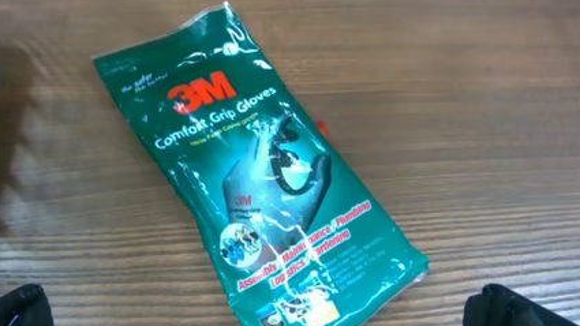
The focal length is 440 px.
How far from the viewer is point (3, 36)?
15.17 inches

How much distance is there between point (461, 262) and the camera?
0.361 meters

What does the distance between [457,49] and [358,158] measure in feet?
0.608

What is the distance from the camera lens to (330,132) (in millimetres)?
397

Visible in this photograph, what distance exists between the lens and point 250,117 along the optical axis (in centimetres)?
36.5

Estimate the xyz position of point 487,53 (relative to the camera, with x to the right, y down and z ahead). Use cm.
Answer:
(21.0, -11.6, 47.8)

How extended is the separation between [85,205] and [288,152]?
161mm

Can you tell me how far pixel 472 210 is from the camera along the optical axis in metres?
0.385

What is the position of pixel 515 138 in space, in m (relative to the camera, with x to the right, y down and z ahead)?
(0.213, -0.024, 0.429)

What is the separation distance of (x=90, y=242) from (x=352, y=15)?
34.0 cm

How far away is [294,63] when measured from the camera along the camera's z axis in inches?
16.82

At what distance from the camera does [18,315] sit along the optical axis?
0.081 metres

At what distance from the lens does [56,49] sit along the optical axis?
1.274 ft

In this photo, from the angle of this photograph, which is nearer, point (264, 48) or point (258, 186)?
point (258, 186)

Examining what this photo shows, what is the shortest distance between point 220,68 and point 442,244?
23.8 cm

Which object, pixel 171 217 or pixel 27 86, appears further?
pixel 27 86

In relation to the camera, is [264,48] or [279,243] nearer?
[279,243]

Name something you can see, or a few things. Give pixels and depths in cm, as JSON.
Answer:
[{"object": "packet", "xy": [258, 178], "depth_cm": 34.0}]
